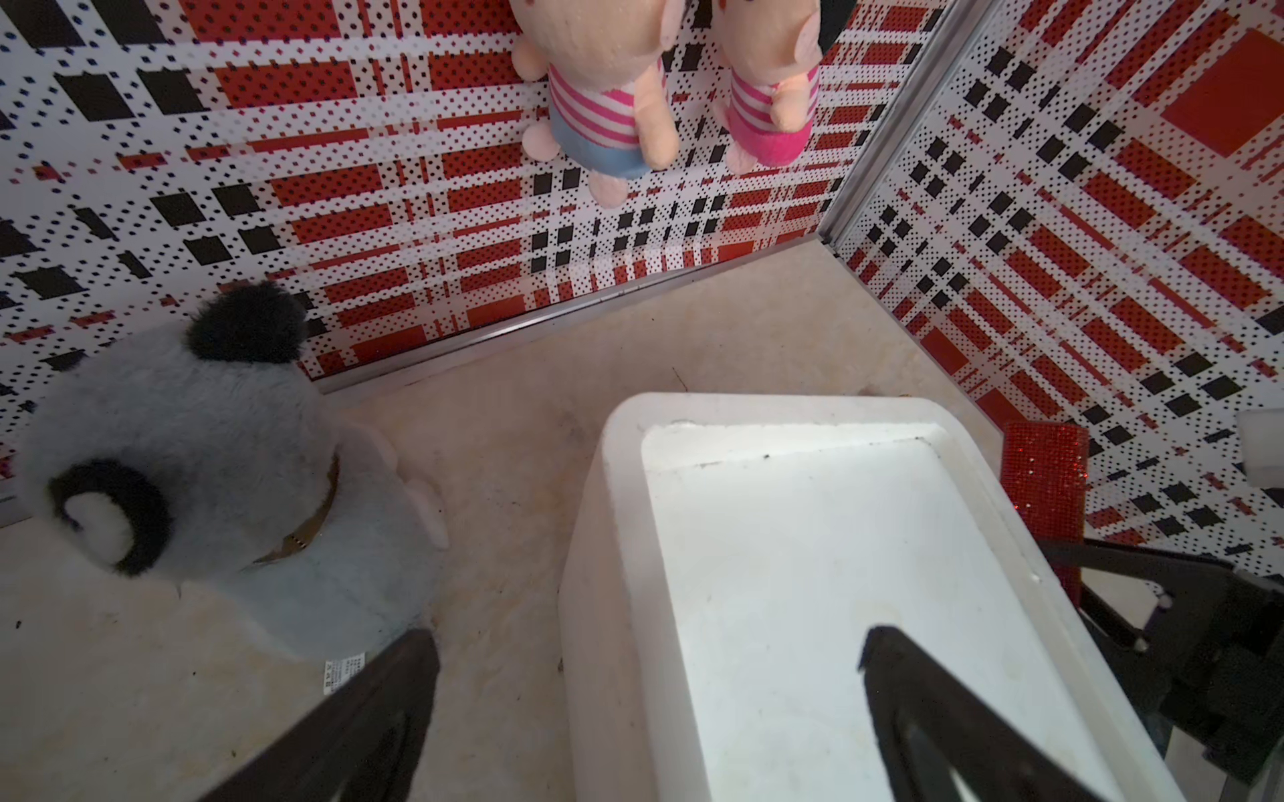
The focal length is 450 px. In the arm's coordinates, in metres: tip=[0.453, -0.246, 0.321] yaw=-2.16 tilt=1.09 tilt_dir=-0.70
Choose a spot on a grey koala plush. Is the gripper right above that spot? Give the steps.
Grey koala plush: pixel (194, 469)
Where the gripper would land: (625, 667)
Gap right in the picture ≈ -0.173 m
Gap up in the picture ≈ 0.072 m
Picture right, in the arm's axes = (cos(yaw), sin(yaw)) = (cos(-2.16), sin(-2.16)) = (-0.556, -0.831)
Picture up, in the arm's axes = (-sin(yaw), cos(yaw)) = (0.831, -0.556)
Move = gap right × picture right + gap up × picture up = -0.173 × (-0.556, -0.831) + 0.072 × (0.831, -0.556) = (0.156, 0.104) m
Target = tip + move = (0.453, -0.246) + (0.156, 0.104) = (0.609, -0.142) m
Distance to move = √(0.156² + 0.104²) = 0.187 m
Lined up (within 0.02 m)? 0.187 ≥ 0.02, so no
